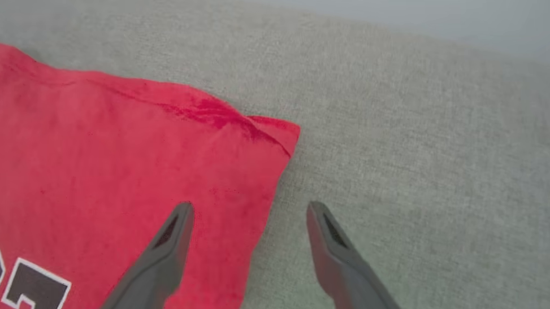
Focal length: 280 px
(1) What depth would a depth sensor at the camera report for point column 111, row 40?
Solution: 8.8 inches.
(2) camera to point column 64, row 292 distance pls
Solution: 5.9 inches.
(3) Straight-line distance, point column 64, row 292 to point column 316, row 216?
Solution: 6.3 inches.
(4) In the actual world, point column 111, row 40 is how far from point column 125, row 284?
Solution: 9.0 inches.
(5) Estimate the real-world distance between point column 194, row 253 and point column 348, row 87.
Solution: 5.9 inches.
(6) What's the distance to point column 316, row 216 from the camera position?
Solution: 3.9 inches.
